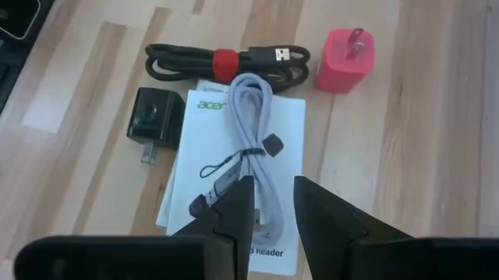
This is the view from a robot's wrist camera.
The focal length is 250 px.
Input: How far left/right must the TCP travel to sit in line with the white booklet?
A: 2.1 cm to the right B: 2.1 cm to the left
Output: B: 2.1 cm to the left
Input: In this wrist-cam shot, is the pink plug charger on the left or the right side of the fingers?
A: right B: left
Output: A: right
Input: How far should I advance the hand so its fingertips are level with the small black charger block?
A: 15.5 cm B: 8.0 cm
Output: B: 8.0 cm
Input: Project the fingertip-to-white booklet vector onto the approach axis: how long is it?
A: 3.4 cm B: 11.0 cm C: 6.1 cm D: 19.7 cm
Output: C: 6.1 cm
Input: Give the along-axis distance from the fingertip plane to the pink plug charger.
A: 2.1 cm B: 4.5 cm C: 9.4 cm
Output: C: 9.4 cm
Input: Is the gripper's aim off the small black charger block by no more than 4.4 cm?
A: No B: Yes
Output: A: No
